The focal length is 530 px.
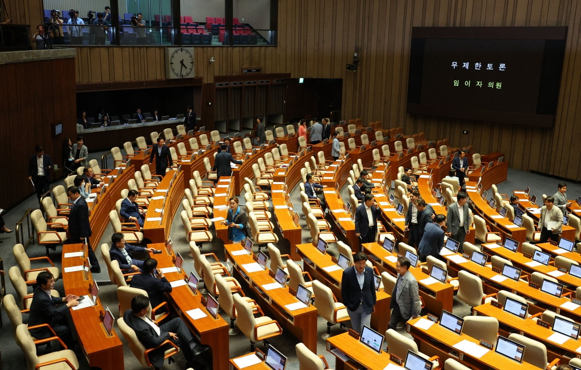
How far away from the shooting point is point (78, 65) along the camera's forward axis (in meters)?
16.0

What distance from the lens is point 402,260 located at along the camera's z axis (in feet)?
21.5

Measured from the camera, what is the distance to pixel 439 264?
7.84 m

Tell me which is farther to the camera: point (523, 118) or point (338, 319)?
point (523, 118)

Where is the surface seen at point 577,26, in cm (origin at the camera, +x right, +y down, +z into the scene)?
(907, -500, 1677)

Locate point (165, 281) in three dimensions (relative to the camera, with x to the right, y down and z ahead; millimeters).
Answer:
(-1564, 1207, 6629)

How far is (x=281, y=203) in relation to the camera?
438 inches

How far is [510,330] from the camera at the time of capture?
6578 mm

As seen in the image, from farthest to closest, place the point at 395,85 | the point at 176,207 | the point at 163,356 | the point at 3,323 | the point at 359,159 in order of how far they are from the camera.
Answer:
the point at 395,85
the point at 359,159
the point at 176,207
the point at 3,323
the point at 163,356

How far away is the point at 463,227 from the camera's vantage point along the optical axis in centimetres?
988

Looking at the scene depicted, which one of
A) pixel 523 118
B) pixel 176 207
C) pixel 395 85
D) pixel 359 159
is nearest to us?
pixel 176 207

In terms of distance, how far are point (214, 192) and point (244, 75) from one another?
10.7 meters

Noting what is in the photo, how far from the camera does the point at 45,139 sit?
43.0 feet

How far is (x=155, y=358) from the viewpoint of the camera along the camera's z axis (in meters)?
5.70

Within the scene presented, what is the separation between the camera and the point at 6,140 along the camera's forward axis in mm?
11141

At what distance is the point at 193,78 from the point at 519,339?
53.2ft

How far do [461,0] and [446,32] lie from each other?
1.23m

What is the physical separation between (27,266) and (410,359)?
5316mm

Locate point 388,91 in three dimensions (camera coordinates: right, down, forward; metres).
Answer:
(3.96, -3.81, 21.55)

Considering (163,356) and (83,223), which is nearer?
(163,356)

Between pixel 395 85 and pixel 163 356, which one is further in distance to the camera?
pixel 395 85

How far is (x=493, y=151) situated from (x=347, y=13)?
8101mm

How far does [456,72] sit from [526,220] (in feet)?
29.5
